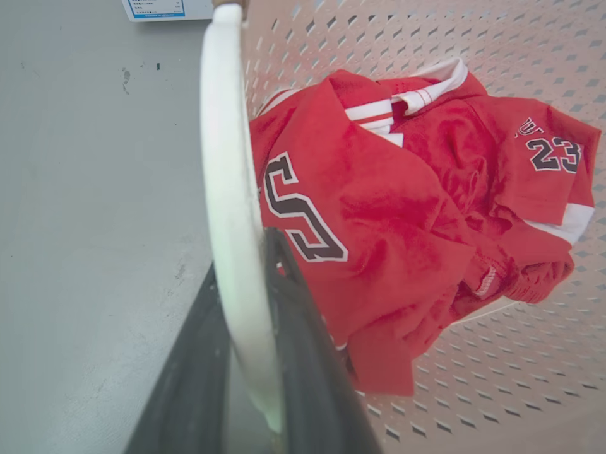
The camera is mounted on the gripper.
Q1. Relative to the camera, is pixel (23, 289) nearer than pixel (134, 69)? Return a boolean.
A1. True

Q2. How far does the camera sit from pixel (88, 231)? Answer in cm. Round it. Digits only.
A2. 39

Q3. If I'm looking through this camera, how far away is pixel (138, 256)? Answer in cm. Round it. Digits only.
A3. 40

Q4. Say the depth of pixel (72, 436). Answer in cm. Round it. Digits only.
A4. 34

